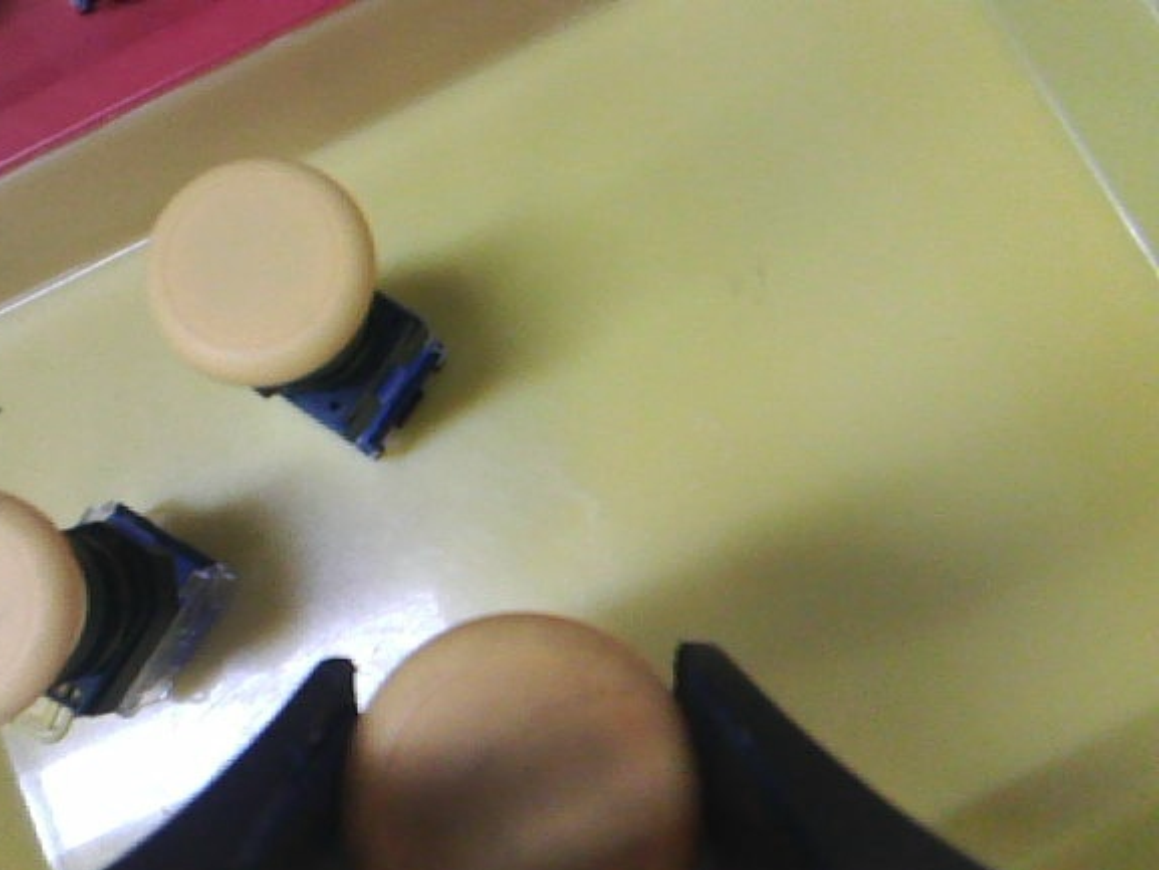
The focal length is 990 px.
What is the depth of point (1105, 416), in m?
0.227
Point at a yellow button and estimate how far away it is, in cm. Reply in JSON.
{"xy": [260, 246], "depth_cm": 16.7}
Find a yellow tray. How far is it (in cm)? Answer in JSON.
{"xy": [790, 292], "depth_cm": 23.8}
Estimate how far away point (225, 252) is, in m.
0.167
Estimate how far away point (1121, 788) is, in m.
0.214
